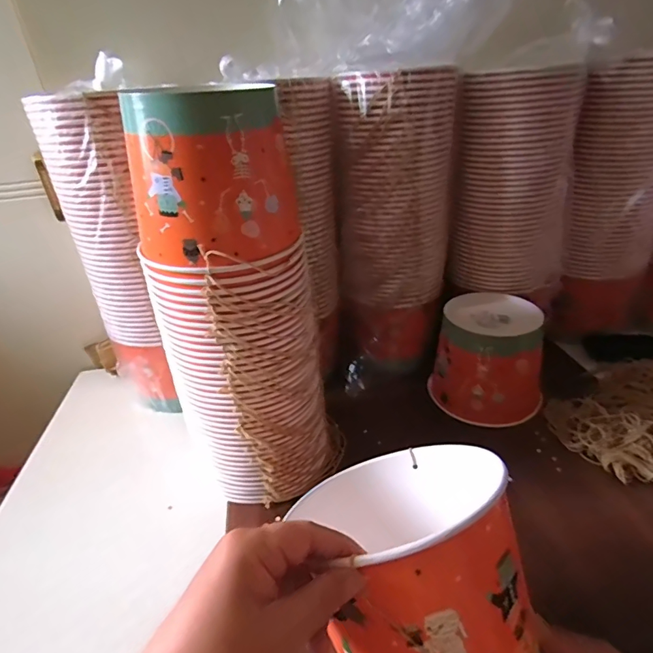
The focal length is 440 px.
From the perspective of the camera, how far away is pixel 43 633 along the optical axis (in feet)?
1.367

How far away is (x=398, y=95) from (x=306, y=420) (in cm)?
39.7

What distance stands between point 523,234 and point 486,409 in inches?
9.94

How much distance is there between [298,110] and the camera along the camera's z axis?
20.15 inches

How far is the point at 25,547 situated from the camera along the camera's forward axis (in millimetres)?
490

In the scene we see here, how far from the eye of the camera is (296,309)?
436mm

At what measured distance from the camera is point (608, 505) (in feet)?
1.619

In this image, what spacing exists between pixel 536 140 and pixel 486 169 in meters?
0.068

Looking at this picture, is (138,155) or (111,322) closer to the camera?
(138,155)

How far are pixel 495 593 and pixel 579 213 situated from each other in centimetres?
58.6

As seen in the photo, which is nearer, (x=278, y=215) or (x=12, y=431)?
(x=278, y=215)

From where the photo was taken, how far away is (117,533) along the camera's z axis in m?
0.505

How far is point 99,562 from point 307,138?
0.536m

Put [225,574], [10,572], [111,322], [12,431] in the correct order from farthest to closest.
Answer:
[12,431] > [111,322] > [10,572] > [225,574]

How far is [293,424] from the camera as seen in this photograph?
19.34 inches

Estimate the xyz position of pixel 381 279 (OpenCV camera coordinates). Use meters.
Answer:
(0.082, -0.069, 0.651)

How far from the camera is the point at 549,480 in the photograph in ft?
1.752

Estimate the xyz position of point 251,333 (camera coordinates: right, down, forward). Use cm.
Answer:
(-7.0, 0.6, 41.0)

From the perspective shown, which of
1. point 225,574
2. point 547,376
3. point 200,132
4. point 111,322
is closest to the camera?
point 225,574

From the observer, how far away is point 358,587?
0.797 feet

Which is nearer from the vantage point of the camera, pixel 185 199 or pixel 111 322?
pixel 185 199

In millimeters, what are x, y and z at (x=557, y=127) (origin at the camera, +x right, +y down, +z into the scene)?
(296, -255, 560)

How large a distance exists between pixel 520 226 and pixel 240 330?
43.9cm
